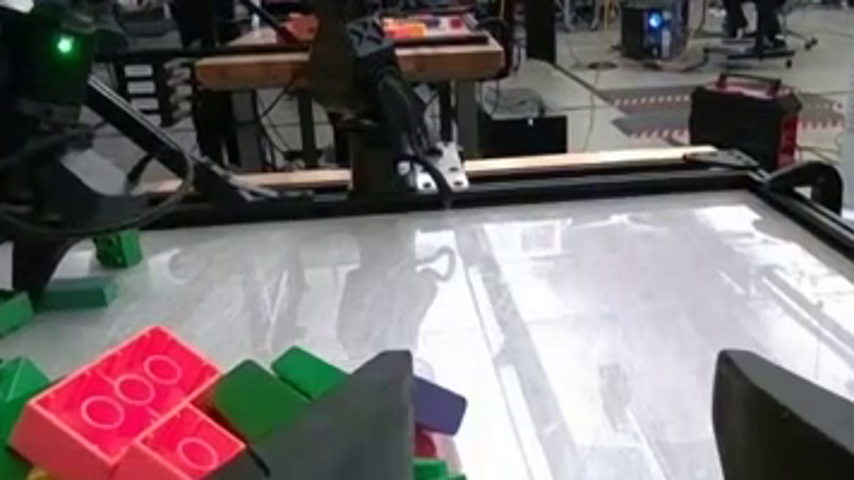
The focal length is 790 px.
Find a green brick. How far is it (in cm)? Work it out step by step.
Location: (257, 402)
Endpoints: (231, 425), (277, 379)
Size in the image = √((277 - 231)² + (425 - 379)²) = 65 px
True size ≈ 2.1 cm
Depth = focal length · true size / size in the image = 790 · 2.1 / 65 = 25.5 cm
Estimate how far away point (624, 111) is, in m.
3.541
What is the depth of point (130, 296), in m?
0.605
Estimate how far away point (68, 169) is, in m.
0.492
